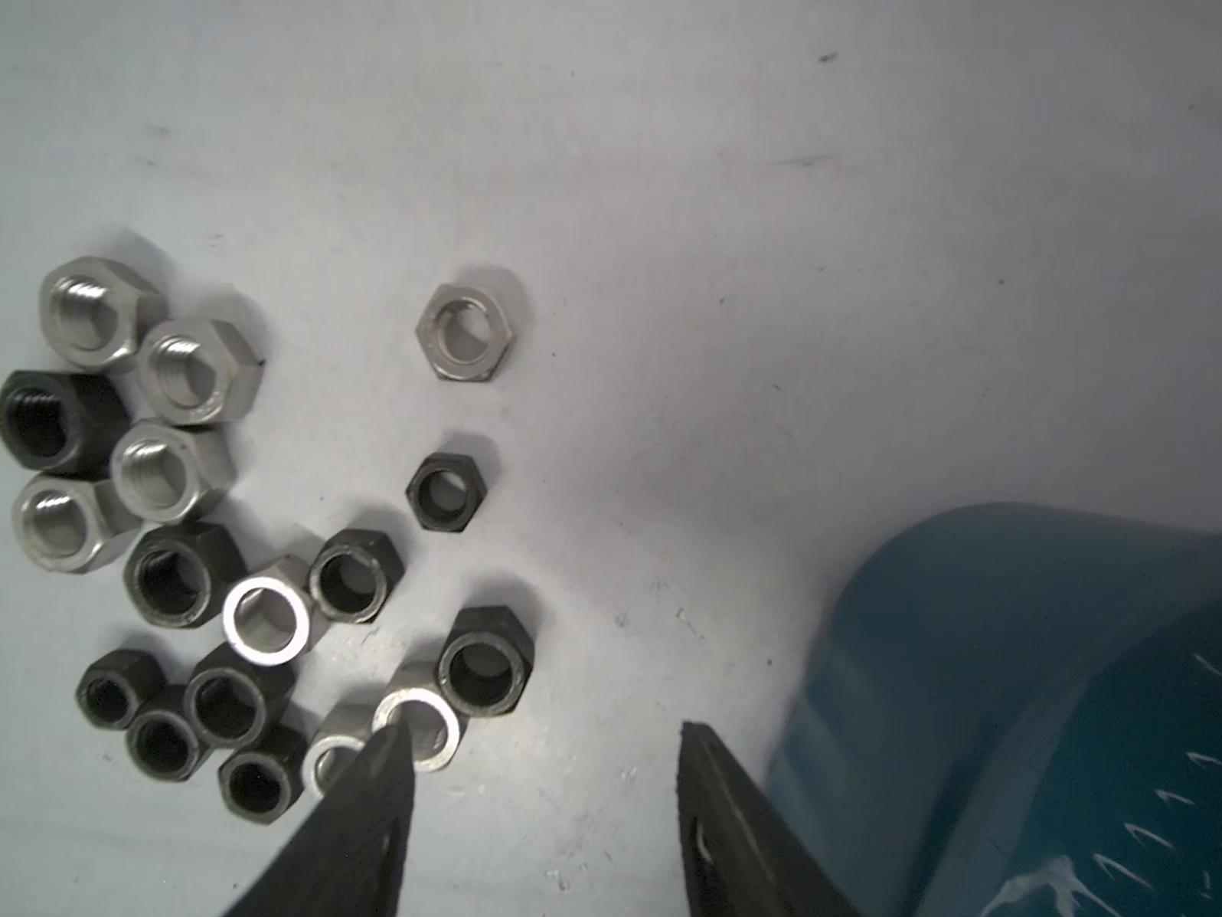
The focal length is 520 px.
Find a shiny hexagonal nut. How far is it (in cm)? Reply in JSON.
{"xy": [101, 304], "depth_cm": 12.8}
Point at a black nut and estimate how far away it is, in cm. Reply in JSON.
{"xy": [60, 416], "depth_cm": 13.3}
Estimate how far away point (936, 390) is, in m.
0.131
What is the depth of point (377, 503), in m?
0.138
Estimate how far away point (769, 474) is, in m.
0.134
